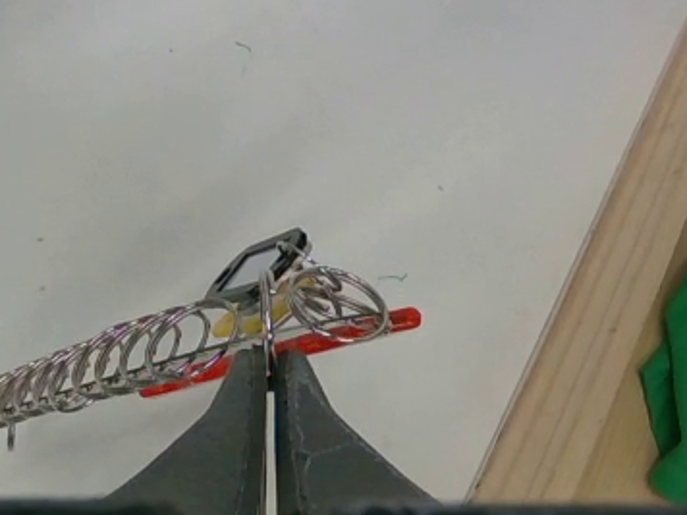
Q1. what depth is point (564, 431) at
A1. Looks like 35.9 centimetres.

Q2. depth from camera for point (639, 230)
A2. Roughly 41.3 centimetres from the viewpoint.

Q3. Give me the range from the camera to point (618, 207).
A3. It's roughly 44.1 centimetres from the lens.

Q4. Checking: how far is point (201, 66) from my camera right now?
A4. Looks like 35.3 centimetres.

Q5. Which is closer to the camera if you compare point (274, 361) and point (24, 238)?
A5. Point (274, 361) is nearer.

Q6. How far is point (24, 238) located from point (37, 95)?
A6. Estimated: 6.3 centimetres.

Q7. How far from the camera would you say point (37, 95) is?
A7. Looks like 31.6 centimetres.

